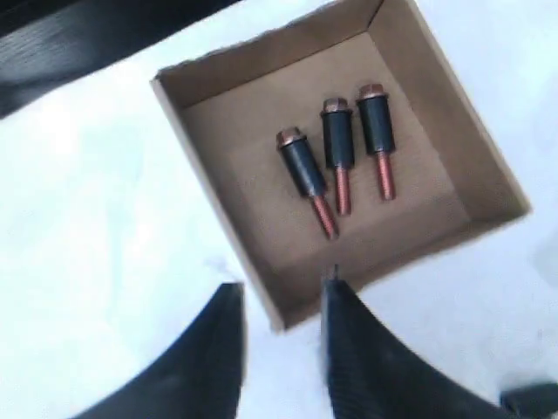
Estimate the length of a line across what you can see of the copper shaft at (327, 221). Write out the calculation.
Real size ≈ 3.0 cm
Edge pixels: (317, 195), (334, 238)
Apparent size = √((334 − 317)² + (238 − 195)²) = 46 px
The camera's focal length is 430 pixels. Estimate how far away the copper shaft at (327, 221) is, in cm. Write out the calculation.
Depth = focal length × real size / apparent size = 430 × 3.0 / 46 = 28.0 cm
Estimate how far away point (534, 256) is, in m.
0.290
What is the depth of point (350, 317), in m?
0.093
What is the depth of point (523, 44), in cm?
31.7
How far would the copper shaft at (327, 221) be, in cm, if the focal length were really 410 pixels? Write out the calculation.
Depth = focal length × real size / apparent size = 410 × 3.0 / 46 = 26.7 cm
